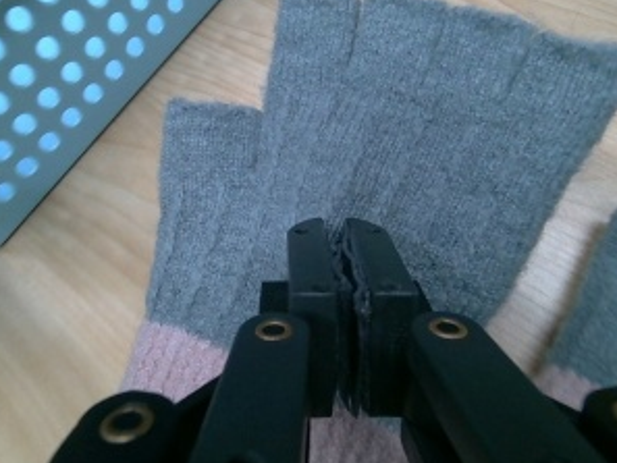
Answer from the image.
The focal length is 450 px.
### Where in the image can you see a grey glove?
(397, 131)

